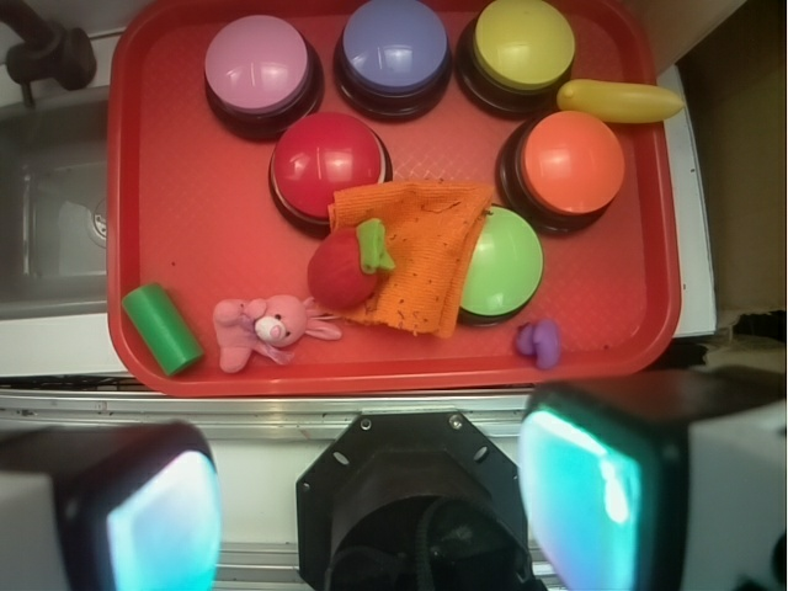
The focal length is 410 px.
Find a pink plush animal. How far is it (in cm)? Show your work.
Location: (260, 330)
Edges: (216, 338), (325, 321)
Span in the image = sqrt((325 - 216)^2 + (338 - 321)^2) = 110 px
Real span: about 7.0 cm
Depth = focal length * real span / span in the image = 410 * 7.0 / 110 = 26.1 cm
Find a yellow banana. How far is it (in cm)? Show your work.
Location: (621, 100)
Edges: (556, 97), (683, 108)
Span in the image = sqrt((683 - 556)^2 + (108 - 97)^2) = 127 px
Real span: about 8.6 cm
Depth = focal length * real span / span in the image = 410 * 8.6 / 127 = 27.8 cm
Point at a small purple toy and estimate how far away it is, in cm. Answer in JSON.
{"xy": [539, 340], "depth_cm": 26.5}
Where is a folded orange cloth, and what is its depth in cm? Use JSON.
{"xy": [419, 253], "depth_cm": 23.4}
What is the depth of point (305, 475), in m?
0.255
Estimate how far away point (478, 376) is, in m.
0.268
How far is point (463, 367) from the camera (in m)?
0.274
